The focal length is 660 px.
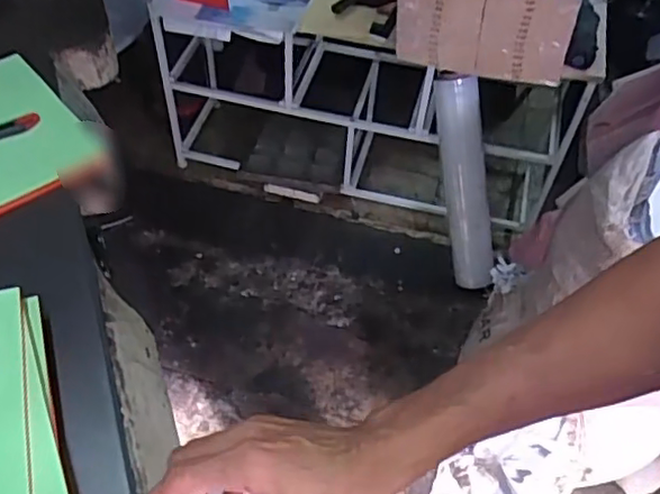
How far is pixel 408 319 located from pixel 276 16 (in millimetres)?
767

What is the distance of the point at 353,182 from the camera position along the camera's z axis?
1905mm

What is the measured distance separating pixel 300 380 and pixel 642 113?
0.95 m

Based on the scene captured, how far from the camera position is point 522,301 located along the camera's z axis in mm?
1303

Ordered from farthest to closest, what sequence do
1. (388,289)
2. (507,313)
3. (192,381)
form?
(388,289) > (192,381) > (507,313)

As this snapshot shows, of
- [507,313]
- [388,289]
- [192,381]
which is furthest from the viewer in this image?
[388,289]

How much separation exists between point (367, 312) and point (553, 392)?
1.21m

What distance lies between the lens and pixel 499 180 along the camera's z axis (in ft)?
6.47

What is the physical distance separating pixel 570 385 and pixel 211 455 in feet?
0.73

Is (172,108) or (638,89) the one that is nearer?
(638,89)

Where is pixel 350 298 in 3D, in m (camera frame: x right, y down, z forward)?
(0.051, 0.130, 1.693)

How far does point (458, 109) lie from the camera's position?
4.865 feet

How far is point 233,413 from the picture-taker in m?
1.48

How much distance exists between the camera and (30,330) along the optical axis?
51.9 cm

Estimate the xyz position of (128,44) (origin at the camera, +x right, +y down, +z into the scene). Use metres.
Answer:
(-0.573, -0.578, 1.872)

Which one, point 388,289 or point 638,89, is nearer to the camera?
point 638,89

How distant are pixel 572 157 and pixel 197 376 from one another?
1.04 m

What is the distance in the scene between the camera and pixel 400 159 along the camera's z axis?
6.341 feet

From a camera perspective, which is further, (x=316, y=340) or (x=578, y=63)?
(x=316, y=340)

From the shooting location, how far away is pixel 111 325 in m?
0.60

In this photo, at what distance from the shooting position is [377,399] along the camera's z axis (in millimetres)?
1518

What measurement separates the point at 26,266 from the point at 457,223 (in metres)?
1.15

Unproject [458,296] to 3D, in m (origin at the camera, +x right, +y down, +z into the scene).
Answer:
(0.321, 0.125, 1.680)
